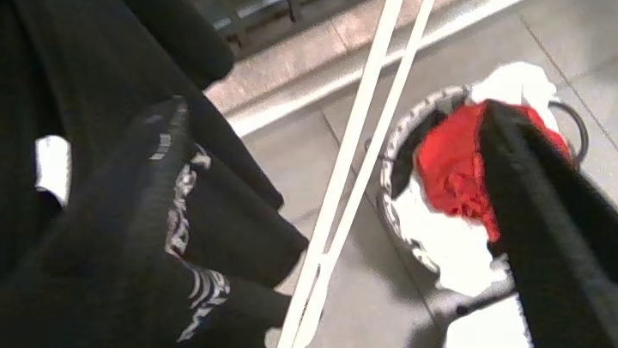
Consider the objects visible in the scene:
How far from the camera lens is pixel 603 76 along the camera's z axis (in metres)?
1.422

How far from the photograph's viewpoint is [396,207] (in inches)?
42.29

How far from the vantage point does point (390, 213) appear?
1076 mm

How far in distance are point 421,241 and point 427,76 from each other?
1.826 ft

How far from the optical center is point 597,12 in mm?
1455

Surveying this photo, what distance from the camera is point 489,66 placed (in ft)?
4.781

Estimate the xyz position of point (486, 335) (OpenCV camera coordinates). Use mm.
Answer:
(329, 300, 1083)

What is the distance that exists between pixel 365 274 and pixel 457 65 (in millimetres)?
588

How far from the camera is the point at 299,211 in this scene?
1412 mm

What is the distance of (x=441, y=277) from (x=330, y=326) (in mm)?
408

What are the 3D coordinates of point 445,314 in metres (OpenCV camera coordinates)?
(0.313, 0.322, 1.332)

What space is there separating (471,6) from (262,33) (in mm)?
541

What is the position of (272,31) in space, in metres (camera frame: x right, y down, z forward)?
(-0.080, -0.308, 1.195)

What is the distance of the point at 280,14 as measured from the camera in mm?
1190

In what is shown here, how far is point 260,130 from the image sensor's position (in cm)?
142.8

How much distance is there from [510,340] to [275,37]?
2.484ft

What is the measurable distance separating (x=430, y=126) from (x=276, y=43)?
37.5cm

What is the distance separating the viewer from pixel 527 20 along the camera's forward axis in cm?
146.8
